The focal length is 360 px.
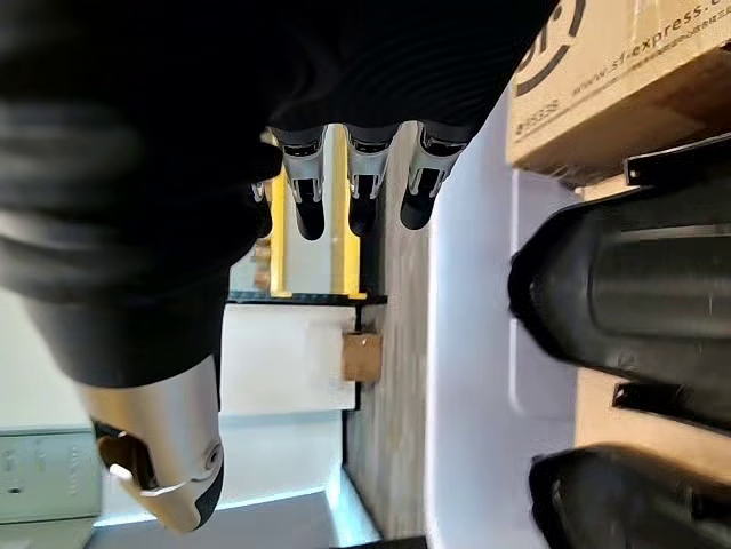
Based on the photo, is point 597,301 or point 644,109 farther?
point 597,301

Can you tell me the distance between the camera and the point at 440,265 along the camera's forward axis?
0.43 meters

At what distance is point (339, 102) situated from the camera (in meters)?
0.08

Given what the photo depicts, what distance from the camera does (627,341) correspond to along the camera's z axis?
0.884 ft

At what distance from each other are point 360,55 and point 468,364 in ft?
1.36

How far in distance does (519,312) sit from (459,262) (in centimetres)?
8.5

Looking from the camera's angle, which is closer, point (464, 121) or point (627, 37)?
point (464, 121)

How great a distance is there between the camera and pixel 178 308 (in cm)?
6.3

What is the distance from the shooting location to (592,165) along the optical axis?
12.06 inches

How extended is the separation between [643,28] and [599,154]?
99 mm

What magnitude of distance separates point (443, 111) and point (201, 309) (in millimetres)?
69

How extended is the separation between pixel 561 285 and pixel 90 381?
0.36 m

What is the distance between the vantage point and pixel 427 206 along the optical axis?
15.4cm

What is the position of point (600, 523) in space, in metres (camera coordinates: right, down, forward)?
(0.208, 0.191, 0.298)

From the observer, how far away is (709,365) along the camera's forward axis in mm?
211

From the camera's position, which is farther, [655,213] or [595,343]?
[595,343]

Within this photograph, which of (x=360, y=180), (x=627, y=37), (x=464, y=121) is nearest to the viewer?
(x=464, y=121)

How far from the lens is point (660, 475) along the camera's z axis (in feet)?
0.82

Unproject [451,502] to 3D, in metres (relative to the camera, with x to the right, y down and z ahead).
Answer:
(0.121, 0.248, 0.428)

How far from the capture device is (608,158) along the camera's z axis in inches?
11.47

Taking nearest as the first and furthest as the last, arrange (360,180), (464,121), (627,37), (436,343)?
(464,121) < (360,180) < (627,37) < (436,343)

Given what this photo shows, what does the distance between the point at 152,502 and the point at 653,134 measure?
1.129 feet

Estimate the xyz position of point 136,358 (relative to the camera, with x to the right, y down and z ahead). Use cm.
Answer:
(-3.7, 1.1, 6.3)
